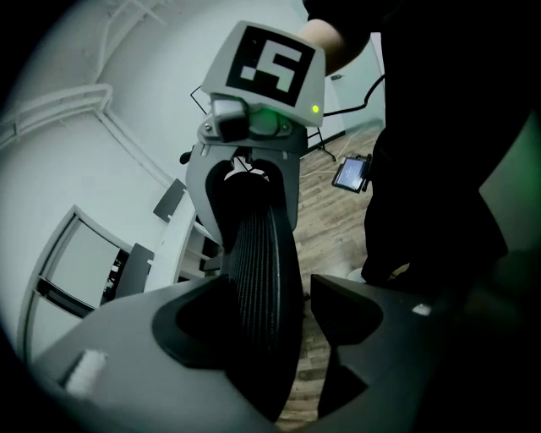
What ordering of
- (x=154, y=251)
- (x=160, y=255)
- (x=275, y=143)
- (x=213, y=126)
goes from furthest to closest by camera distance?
1. (x=154, y=251)
2. (x=160, y=255)
3. (x=275, y=143)
4. (x=213, y=126)

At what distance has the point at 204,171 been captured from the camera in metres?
0.110

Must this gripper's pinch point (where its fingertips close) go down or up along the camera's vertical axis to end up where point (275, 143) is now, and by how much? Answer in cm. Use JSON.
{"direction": "up", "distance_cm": 12.2}

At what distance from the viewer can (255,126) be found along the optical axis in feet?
0.319

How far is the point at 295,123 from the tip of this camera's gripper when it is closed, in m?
0.146

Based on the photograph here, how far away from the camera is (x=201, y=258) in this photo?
173.2cm

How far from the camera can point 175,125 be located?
4.580ft

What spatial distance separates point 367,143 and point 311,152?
951 mm

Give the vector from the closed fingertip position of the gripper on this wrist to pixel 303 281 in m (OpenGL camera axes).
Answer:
(0.282, -0.536, -0.912)

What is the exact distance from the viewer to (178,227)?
1.135m

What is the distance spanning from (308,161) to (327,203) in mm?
1014

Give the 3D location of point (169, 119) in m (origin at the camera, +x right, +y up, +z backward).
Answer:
(-1.462, 1.377, -1.309)

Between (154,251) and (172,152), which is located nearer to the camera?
(154,251)

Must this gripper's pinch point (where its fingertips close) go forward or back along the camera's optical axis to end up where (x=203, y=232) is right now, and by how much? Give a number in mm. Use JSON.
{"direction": "forward", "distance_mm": 1155}

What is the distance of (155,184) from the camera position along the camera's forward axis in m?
1.504

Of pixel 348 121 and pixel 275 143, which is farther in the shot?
pixel 348 121

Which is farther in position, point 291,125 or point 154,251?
point 154,251

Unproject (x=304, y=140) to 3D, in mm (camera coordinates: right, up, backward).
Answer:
(37, 78, -122)

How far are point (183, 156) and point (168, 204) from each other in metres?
0.816

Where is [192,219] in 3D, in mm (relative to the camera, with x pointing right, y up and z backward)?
(-749, -52, -1121)

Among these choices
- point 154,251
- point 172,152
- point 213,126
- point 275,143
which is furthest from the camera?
point 172,152

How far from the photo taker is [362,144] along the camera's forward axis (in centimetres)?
159.3

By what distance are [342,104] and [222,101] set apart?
259.6 centimetres

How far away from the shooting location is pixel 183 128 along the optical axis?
145.6 centimetres

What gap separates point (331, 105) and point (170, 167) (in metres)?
2.856

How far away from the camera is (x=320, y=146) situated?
1.928 metres

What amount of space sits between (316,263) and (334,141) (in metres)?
2.096
